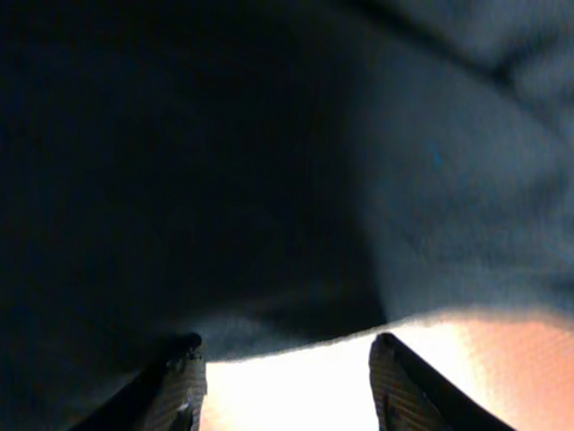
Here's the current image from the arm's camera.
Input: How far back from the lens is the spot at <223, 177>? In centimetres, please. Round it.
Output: 9 cm.
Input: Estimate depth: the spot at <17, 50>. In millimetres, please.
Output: 73 mm.
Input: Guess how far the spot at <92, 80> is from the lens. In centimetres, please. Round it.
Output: 8 cm.
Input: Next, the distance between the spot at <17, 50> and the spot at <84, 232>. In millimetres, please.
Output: 39 mm.
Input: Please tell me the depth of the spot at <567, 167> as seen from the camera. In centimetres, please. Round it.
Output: 11 cm.
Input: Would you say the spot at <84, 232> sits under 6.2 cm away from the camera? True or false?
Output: False.
